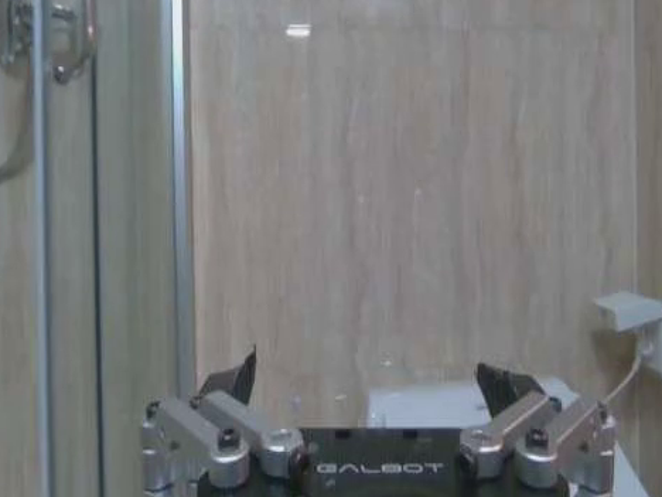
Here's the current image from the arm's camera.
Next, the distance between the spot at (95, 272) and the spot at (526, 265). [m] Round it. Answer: 0.89
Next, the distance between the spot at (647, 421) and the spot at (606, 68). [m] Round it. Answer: 0.64
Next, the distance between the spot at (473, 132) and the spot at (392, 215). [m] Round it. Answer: 0.24
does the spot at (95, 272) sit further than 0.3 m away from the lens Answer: yes
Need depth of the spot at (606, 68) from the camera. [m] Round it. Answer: 1.09
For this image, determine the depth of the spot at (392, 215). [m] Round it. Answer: 1.04
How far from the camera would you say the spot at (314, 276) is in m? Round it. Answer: 1.03
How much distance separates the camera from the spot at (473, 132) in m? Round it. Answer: 1.06
